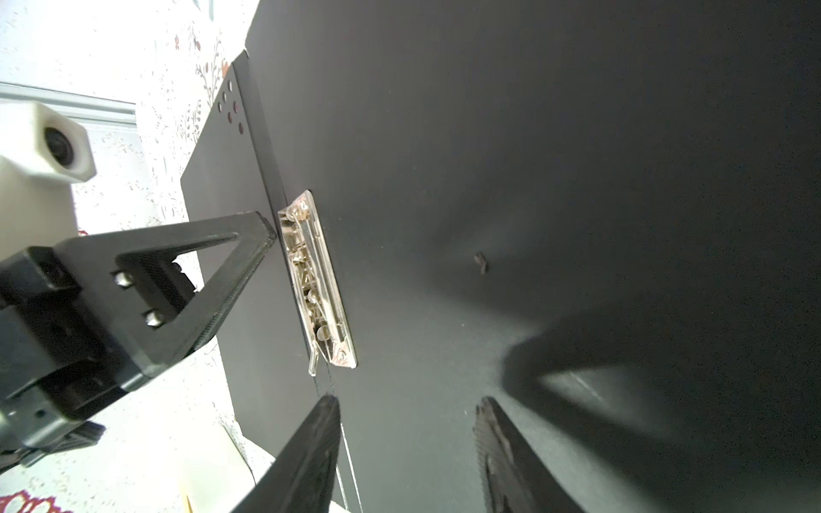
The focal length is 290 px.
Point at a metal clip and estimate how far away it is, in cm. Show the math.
Position in the image: (312, 276)
Endpoints: (298, 196), (332, 364)
Span in pixels = √((332 − 298)² + (364 − 196)²) = 171 px
Physical span ≈ 9.9 cm
Distance = focal length × physical span / span in pixels = 290 × 9.9 / 171 = 16.8 cm
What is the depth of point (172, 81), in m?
0.319
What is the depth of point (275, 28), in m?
0.162
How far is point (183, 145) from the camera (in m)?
0.331
